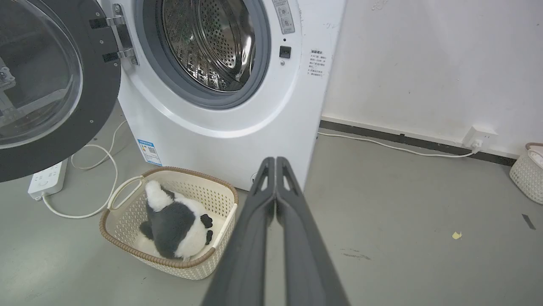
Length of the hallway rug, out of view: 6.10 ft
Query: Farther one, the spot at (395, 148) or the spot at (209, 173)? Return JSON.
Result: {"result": "spot at (395, 148)"}
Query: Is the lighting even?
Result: The lighting is fairly even and soft, though the image looks a little hazy.
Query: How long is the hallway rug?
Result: 6.10 ft
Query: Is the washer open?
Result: Yes, its round door is swung open to the left.
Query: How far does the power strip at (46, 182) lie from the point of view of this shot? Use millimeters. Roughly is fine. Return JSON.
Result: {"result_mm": 702}
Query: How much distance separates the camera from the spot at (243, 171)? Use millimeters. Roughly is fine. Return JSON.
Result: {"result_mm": 647}
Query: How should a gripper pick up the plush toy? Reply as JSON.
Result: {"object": "plush toy", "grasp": "close gently around the middle of the body", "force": "light", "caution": "avoid snagging the basket rim"}
